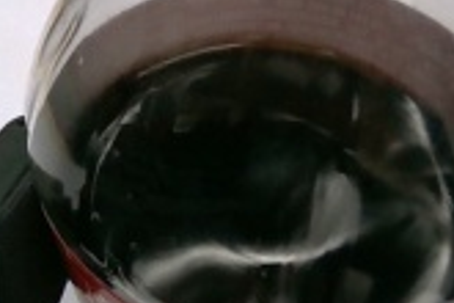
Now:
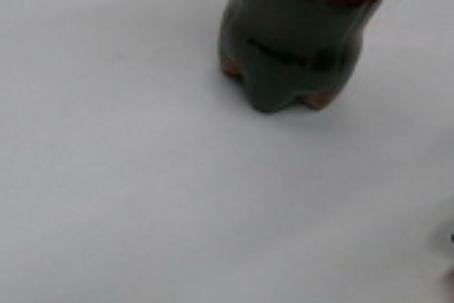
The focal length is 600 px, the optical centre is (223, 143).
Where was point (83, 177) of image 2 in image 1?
out of view
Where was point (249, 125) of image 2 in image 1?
out of view
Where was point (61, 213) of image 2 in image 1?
out of view
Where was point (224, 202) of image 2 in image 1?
out of view
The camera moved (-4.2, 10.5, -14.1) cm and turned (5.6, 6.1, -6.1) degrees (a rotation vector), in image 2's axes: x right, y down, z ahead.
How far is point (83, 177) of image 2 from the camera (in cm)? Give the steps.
Match in image 1: out of view, so can't triangulate
Estimated depth: about 22.6 cm
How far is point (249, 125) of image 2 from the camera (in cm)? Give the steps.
Match in image 1: out of view, so can't triangulate
Estimated depth: about 26.0 cm
